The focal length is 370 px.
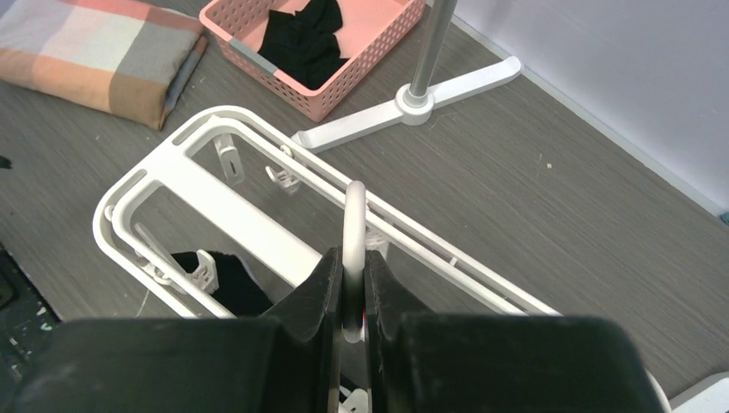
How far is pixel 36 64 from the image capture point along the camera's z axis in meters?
0.492

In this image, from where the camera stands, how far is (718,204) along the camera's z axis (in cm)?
53.3

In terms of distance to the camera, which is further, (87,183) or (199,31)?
(199,31)

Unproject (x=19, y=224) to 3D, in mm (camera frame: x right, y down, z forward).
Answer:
(-435, 17, 470)

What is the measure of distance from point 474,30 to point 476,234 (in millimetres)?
354

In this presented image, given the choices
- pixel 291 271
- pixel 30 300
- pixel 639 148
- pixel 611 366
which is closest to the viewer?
pixel 611 366

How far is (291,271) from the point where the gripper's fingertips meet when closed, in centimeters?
9.1

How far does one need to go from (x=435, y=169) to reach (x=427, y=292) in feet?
0.564

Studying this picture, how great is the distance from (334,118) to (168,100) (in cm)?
23.7

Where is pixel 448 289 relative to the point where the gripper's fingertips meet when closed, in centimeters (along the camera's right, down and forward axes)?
(11.5, 8.1, 32.2)

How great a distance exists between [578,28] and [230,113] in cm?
49.6

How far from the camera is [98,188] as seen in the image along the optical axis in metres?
0.490

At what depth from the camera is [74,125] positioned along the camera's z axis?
0.518 metres

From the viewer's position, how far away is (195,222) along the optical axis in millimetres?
482

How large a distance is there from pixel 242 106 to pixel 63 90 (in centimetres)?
23.6

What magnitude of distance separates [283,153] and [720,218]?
63.1 centimetres

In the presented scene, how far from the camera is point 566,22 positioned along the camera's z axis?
515mm

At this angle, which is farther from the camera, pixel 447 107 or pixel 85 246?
pixel 447 107

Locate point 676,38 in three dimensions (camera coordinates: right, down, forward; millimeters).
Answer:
(379, -207, 441)

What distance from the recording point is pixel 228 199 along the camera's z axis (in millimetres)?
248

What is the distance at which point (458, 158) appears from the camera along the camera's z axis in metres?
0.533

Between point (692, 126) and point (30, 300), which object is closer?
point (30, 300)

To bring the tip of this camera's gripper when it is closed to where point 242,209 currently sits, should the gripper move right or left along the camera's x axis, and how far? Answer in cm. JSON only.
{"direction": "left", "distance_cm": 7.4}

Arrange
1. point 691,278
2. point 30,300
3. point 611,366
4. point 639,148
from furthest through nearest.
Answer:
point 639,148, point 691,278, point 30,300, point 611,366

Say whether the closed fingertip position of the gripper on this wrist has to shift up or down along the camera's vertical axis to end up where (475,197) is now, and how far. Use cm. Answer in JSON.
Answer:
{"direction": "up", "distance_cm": 3.7}

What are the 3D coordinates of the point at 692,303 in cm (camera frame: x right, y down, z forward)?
(43.4, 12.0, 48.0)

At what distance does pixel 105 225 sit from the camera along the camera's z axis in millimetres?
239
